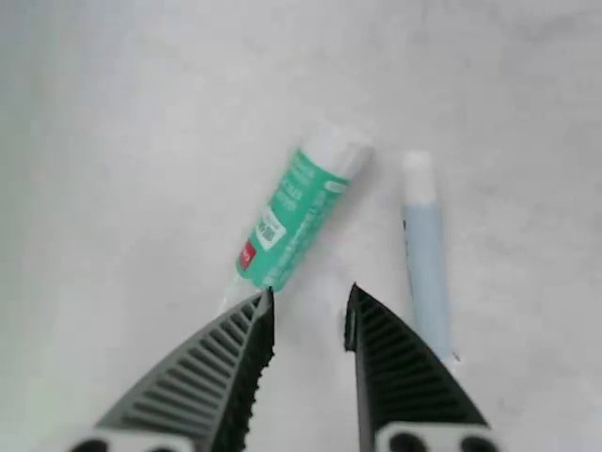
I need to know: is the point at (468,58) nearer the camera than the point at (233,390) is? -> No.
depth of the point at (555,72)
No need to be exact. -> The distance between the lens and the point at (555,72) is 120 millimetres.
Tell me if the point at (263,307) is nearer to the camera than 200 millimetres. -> Yes.
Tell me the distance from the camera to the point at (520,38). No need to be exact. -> The image puts the point at (520,38) at a depth of 119 millimetres.
